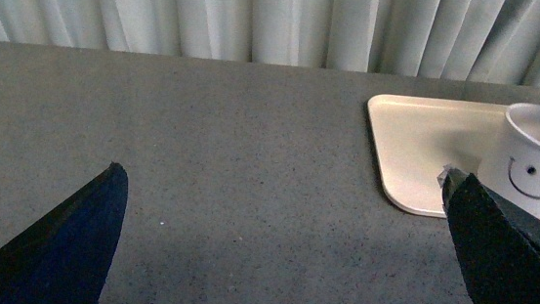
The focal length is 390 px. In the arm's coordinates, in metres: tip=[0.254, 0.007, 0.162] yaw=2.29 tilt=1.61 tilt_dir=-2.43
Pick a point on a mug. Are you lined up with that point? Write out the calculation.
Mug: pixel (519, 168)
Where the gripper would land if lowered vertically: below the picture
Offset right in the picture ~ 0.275 m
Offset up in the picture ~ 0.232 m
Picture right, in the arm's axes = (cos(yaw), sin(yaw)) = (cos(2.29), sin(2.29)) = (-0.659, 0.752)
Picture up, in the arm's axes = (-sin(yaw), cos(yaw)) = (-0.752, -0.659)
Move = offset right * picture right + offset up * picture up = 0.275 * (-0.659, 0.752) + 0.232 * (-0.752, -0.659) = (-0.356, 0.054) m
Goal = tip + move = (0.254, 0.007) + (-0.356, 0.054) = (-0.102, 0.061) m
Distance to move = sqrt((-0.356)**2 + 0.054**2) = 0.360 m
Lined up (within 0.02 m)? 0.360 >= 0.02, so no
